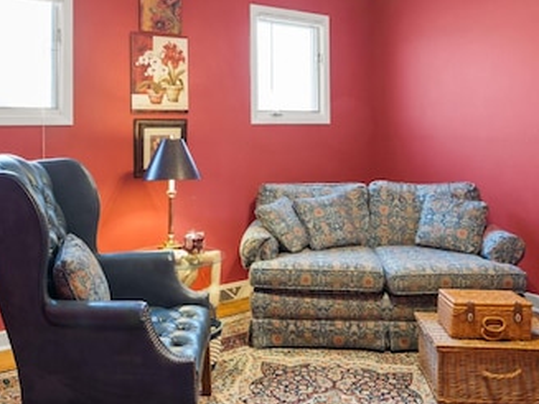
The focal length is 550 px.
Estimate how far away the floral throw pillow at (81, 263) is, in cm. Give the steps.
Edge pixels: (73, 234), (73, 300)
Physical span ≈ 23.5 cm
Span in pixels = 300 - 234 = 66 px
Depth = focal length × physical span / span in pixels = 550 × 23.5 / 66 = 195.8 cm
